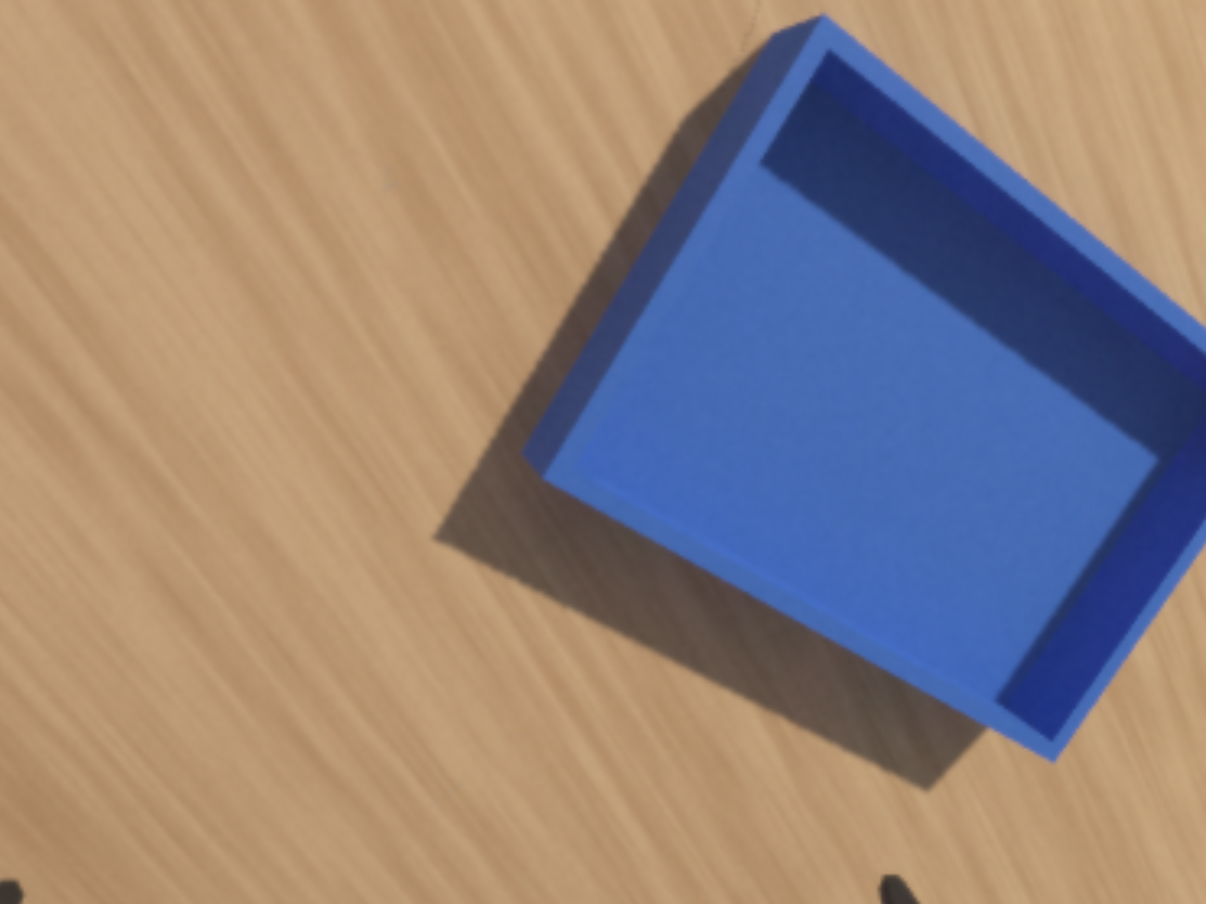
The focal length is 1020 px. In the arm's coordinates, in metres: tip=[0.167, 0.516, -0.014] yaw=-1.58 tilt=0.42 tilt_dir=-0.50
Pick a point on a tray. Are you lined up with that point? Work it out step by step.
Tray: pixel (908, 398)
Where the gripper would land: (417, 711)
Offset right in the image ≈ 0.080 m
Offset up in the image ≈ 0.049 m
Image right, in the arm's axes = (cos(yaw), sin(yaw)) = (cos(-1.58), sin(-1.58)) = (-0.009, -1.000)
Image up, in the arm's axes = (-sin(yaw), cos(yaw)) = (1.000, -0.009)
Move = offset right · image right + offset up · image up = 0.080 · (-0.009, -1.000) + 0.049 · (1.000, -0.009) = (0.048, -0.080) m
Target = tip + move = (0.167, 0.516) + (0.048, -0.080) = (0.215, 0.436) m
Length of the move = √(0.048² + (-0.080)²) = 0.093 m
Lined up (within 0.02 m)? 0.093 ≥ 0.02, so no
